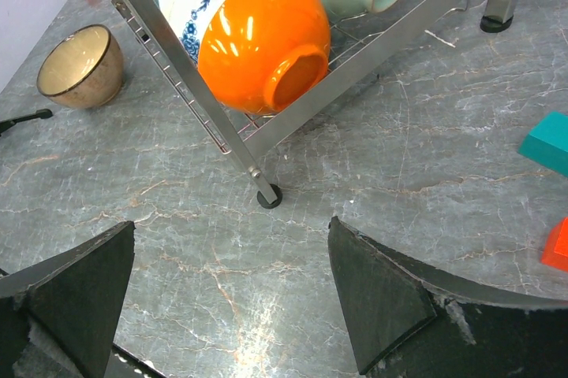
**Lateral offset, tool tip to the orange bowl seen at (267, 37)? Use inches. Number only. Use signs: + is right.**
0.9

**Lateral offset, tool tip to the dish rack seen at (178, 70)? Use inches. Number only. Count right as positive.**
-1.1

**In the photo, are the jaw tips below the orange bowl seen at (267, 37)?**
yes

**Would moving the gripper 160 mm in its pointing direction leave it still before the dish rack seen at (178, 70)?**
no

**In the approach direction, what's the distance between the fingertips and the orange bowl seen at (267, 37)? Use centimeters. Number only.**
14.8

